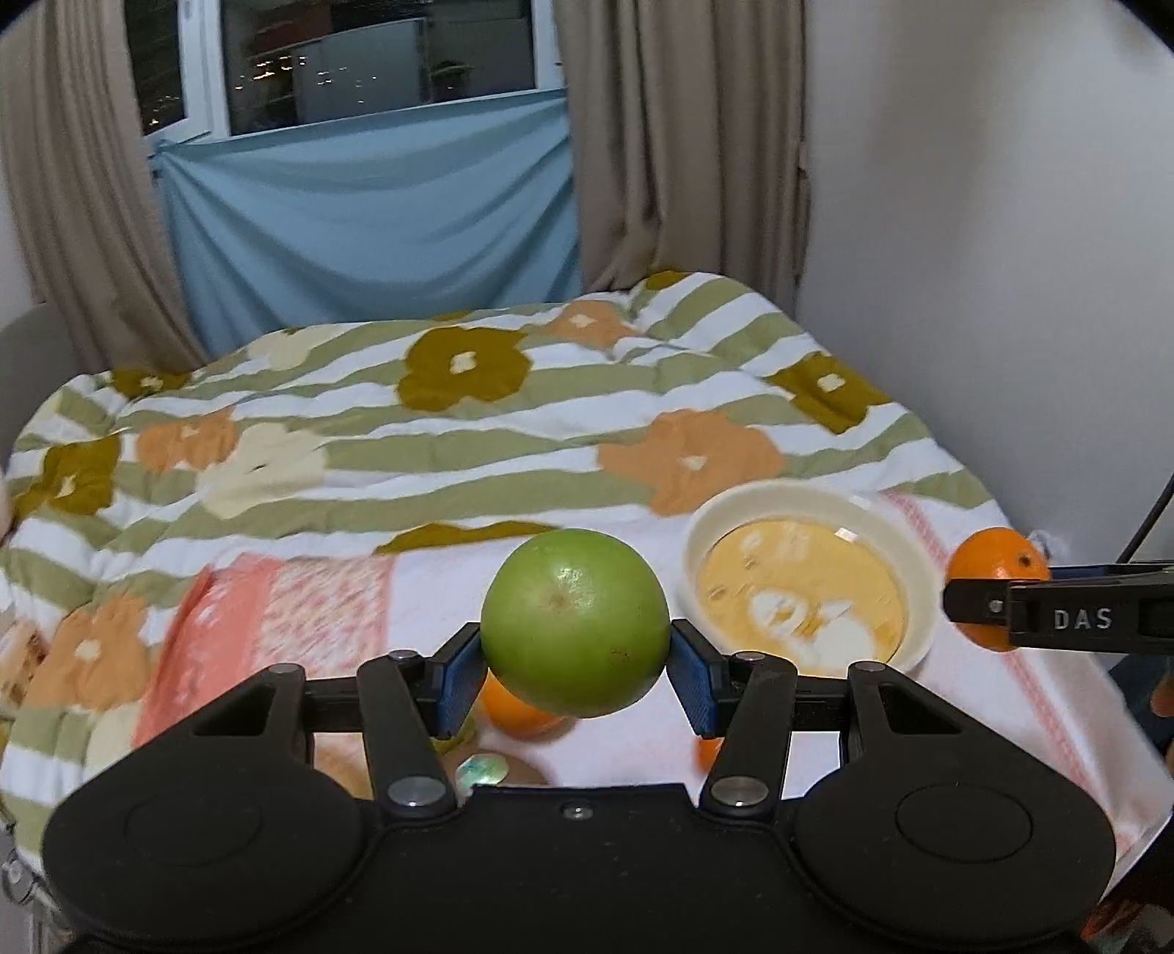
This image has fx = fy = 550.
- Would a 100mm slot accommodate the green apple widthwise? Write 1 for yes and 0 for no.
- 1
